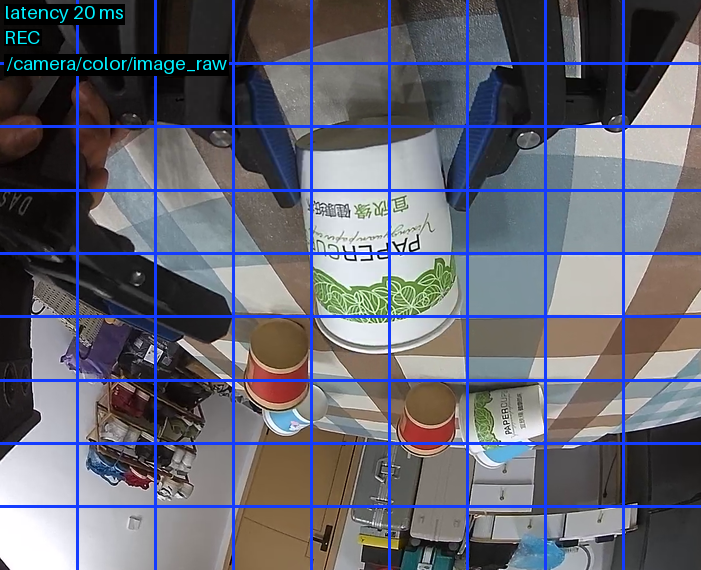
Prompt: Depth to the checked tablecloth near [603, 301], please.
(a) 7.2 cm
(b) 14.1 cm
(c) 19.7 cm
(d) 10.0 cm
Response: c

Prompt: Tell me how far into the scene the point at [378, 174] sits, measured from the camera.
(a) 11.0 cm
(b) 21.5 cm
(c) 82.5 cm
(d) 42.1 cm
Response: a

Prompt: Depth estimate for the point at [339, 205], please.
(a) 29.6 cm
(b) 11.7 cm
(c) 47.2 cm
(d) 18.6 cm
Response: b

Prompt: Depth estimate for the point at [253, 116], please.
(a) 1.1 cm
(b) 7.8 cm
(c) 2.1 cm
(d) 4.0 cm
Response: b

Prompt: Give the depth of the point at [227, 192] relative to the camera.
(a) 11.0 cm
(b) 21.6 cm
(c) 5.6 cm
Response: b

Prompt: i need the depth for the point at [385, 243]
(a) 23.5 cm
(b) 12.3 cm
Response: b

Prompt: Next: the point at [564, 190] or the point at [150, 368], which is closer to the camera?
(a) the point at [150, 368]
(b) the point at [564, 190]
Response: b

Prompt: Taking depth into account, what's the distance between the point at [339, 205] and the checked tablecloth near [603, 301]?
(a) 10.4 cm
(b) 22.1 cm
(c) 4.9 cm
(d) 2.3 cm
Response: b

